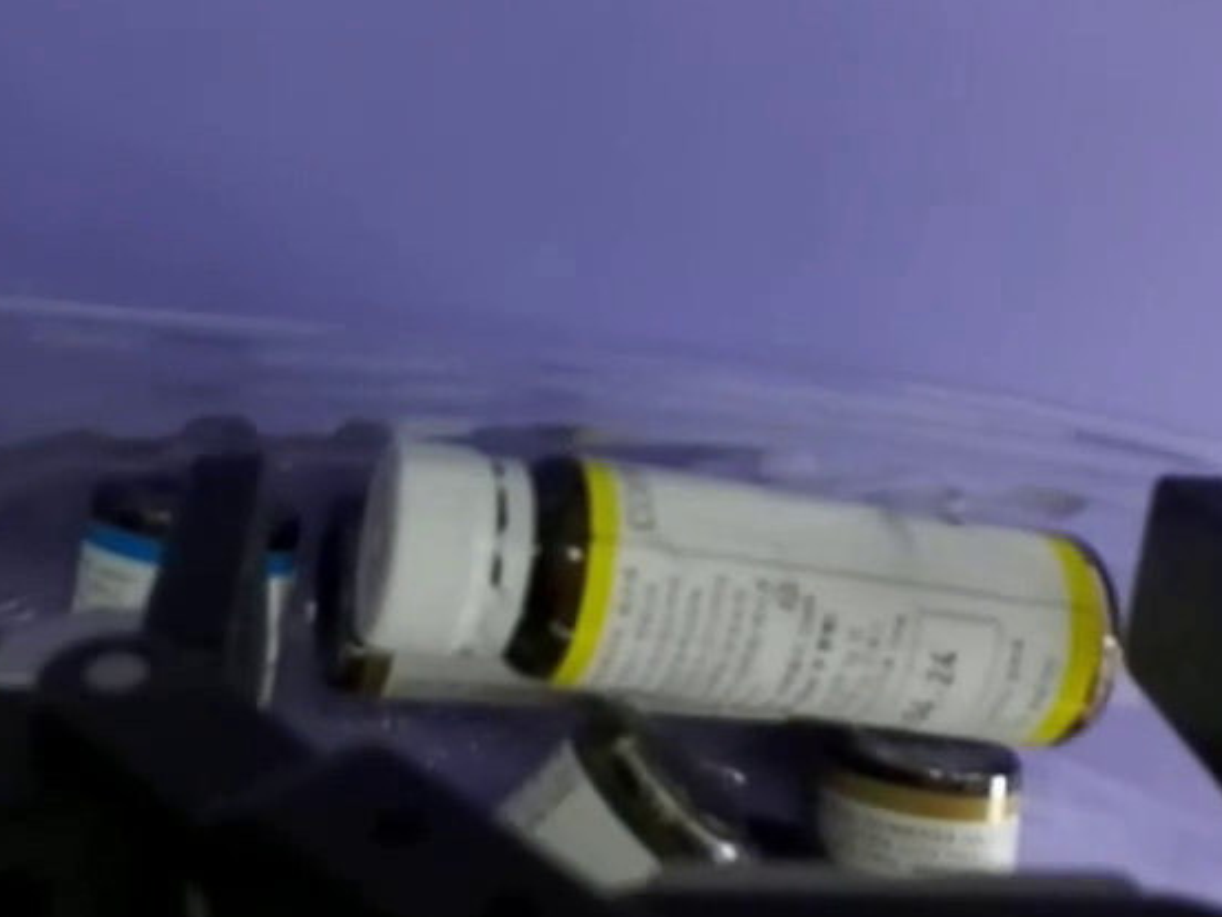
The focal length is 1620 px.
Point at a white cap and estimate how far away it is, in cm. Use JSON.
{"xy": [452, 499], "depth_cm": 16.3}
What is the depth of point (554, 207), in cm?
21.1
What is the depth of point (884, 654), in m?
0.16
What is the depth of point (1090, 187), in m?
0.22
